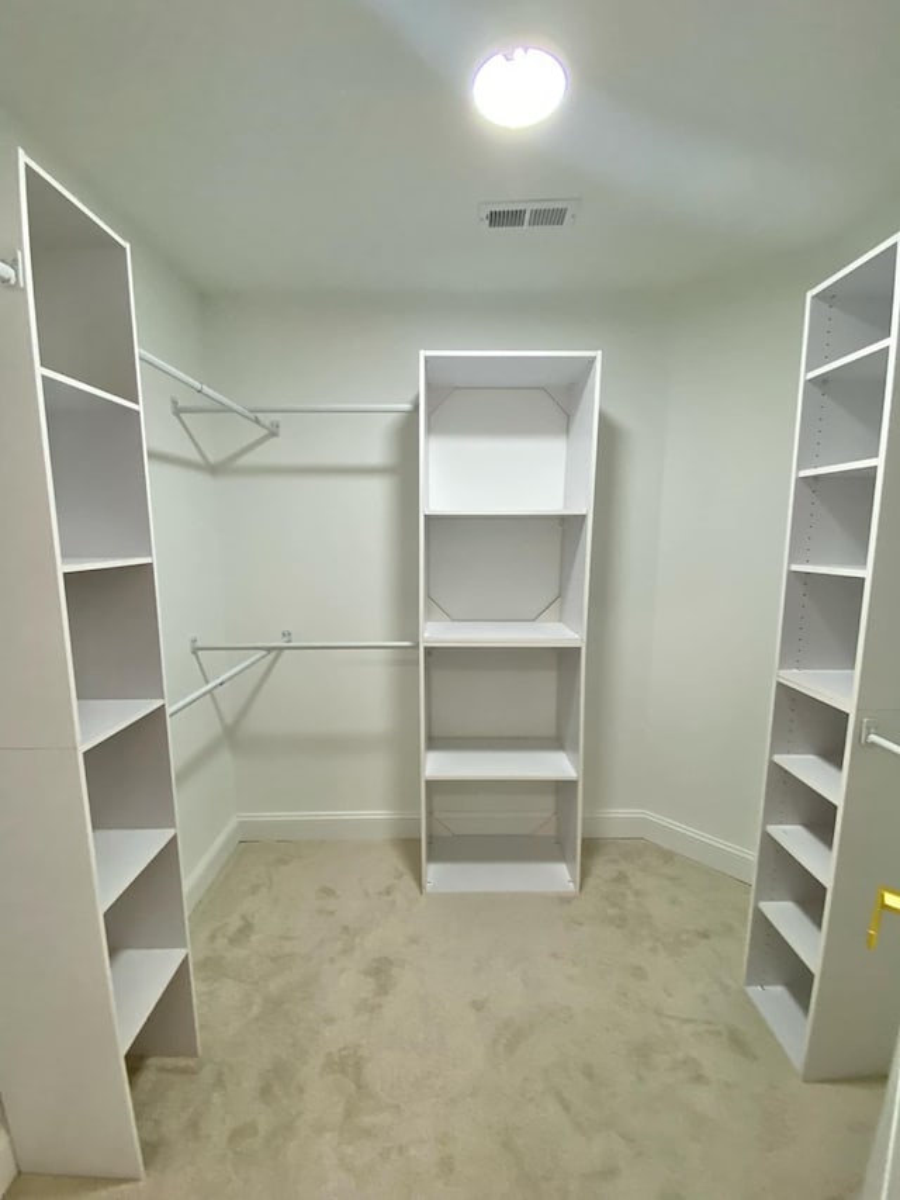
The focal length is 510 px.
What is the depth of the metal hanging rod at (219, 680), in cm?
189.7
